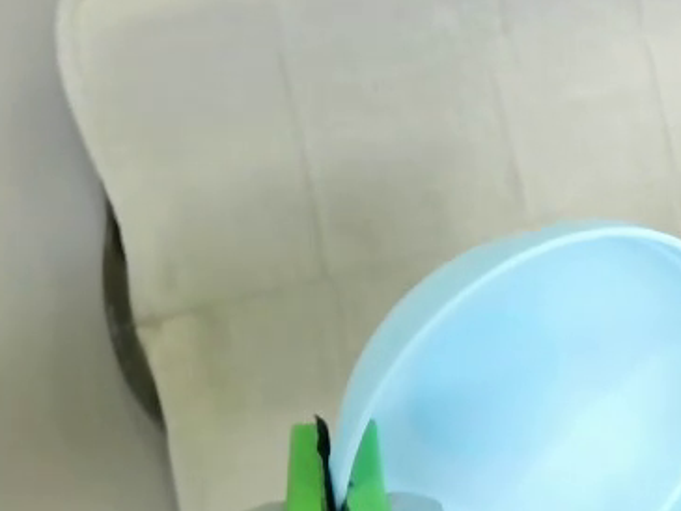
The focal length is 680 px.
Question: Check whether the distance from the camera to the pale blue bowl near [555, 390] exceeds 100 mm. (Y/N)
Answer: Y.

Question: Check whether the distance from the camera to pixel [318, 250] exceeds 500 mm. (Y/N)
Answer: N.

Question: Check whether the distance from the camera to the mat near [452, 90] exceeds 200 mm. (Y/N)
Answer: Y.

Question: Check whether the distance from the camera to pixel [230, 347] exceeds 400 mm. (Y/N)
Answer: N.

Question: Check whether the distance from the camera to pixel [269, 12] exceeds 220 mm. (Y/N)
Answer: Y.

